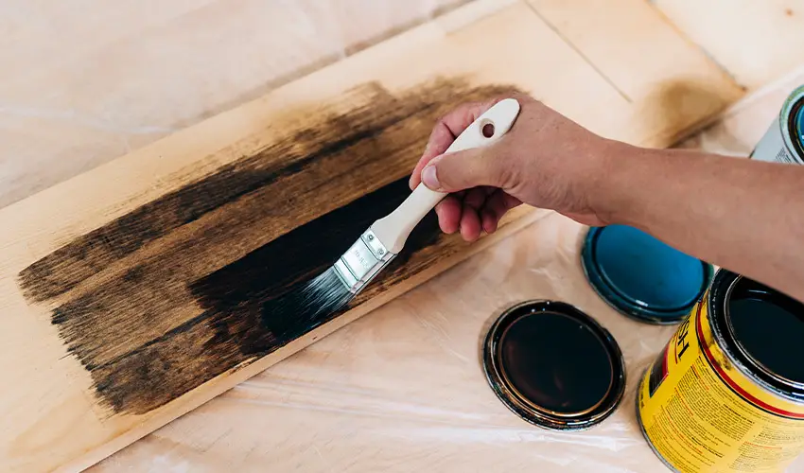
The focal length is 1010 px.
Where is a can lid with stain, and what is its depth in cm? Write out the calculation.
Location: (553, 365)
Edges: (491, 327), (618, 403)
Size in pixels = √((618 − 491)² + (403 − 327)²) = 148 px
True size ≈ 9.6 cm
Distance = focal length × true size ÷ size in pixels = 1010 × 9.6 ÷ 148 = 65.5 cm
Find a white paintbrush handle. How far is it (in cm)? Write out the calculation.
Location: (428, 197)
Edges: (382, 242), (513, 98)
Size in pixels = √((513 − 382)² + (242 − 98)²) = 195 px
True size ≈ 12.0 cm
Distance = focal length × true size ÷ size in pixels = 1010 × 12.0 ÷ 195 = 62.2 cm
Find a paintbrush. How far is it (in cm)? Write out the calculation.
Location: (382, 235)
Edges: (280, 337), (518, 104)
Size in pixels = √((518 − 280)² + (337 − 104)²) = 333 px
True size ≈ 20.9 cm
Distance = focal length × true size ÷ size in pixels = 1010 × 20.9 ÷ 333 = 63.4 cm
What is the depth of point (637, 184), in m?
0.56
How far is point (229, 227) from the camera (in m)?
0.68
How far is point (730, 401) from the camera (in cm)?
55.0
